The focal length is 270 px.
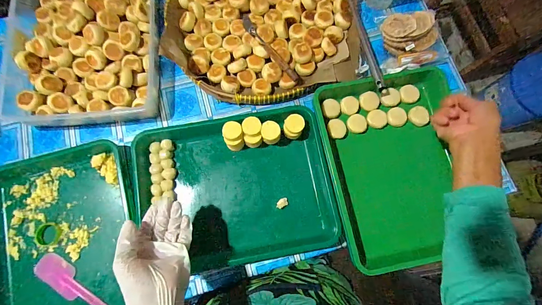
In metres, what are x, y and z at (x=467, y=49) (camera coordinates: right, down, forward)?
(0.953, -0.502, 1.295)

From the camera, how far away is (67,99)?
51.8 cm

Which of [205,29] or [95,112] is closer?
[95,112]

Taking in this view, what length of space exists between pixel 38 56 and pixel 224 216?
50.0 centimetres

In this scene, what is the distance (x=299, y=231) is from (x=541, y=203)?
1144 millimetres

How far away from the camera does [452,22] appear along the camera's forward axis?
131.8 cm

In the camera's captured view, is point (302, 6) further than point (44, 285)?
Yes

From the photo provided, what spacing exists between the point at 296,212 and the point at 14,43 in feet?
2.113

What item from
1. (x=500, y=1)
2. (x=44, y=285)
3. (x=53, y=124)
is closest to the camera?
(x=44, y=285)

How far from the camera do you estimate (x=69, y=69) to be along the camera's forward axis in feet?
1.796

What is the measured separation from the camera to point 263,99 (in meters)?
0.546

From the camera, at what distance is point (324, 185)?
505 mm

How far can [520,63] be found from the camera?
1.149 m

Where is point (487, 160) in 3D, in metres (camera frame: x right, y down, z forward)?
(0.297, 0.011, 0.365)

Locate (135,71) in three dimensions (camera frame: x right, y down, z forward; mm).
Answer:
(-278, -166, 548)

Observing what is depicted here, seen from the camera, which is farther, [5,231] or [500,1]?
[500,1]

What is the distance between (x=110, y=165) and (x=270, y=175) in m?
0.315

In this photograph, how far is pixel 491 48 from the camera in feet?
3.893

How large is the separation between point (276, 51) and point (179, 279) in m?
0.447

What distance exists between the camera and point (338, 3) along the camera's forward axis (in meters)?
0.593

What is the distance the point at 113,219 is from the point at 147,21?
0.405m

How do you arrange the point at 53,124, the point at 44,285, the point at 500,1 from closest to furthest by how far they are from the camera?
1. the point at 44,285
2. the point at 53,124
3. the point at 500,1

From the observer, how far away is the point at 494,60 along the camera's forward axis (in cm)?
120.3
